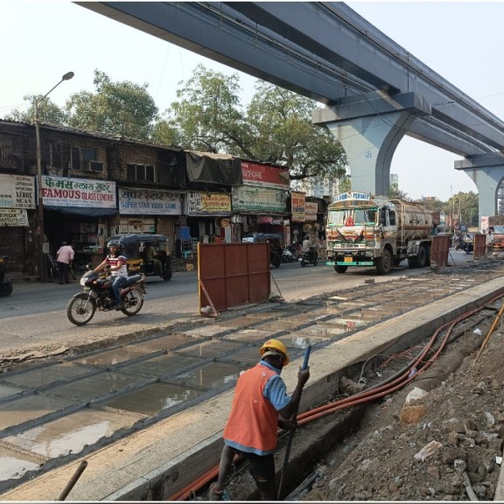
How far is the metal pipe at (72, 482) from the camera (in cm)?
294.9
